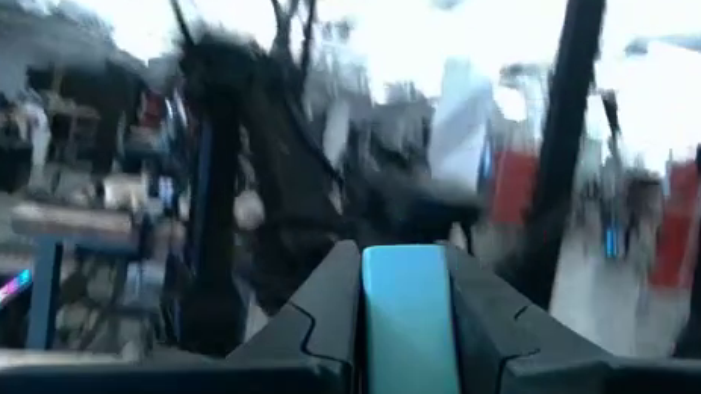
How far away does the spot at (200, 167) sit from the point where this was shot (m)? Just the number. 0.454
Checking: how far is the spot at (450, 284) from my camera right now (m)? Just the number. 0.085
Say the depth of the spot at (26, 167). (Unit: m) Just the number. 4.641
